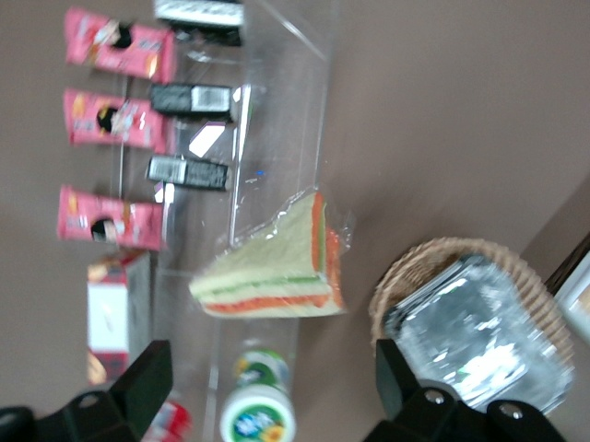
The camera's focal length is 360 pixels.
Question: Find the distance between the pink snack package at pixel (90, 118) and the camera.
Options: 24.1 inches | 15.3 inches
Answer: 15.3 inches

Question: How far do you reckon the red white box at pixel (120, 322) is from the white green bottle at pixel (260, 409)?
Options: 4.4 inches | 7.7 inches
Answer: 7.7 inches

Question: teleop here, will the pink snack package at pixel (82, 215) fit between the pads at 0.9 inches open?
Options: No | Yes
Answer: No

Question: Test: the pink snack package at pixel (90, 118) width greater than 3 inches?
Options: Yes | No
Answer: No

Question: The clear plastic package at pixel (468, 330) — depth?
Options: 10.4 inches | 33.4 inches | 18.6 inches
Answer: 18.6 inches

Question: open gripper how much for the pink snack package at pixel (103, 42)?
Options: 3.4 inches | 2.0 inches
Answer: 2.0 inches

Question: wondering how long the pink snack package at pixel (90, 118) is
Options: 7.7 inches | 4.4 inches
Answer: 4.4 inches

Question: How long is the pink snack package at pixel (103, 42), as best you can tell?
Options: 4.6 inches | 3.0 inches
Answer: 4.6 inches

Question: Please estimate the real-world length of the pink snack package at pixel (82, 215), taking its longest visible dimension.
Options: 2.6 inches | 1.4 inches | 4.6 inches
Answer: 4.6 inches

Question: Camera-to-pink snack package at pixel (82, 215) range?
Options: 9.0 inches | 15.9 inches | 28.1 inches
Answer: 15.9 inches

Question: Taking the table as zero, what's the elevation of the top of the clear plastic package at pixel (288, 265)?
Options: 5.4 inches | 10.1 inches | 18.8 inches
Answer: 10.1 inches

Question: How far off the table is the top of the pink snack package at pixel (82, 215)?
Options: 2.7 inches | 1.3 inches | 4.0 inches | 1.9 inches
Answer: 2.7 inches

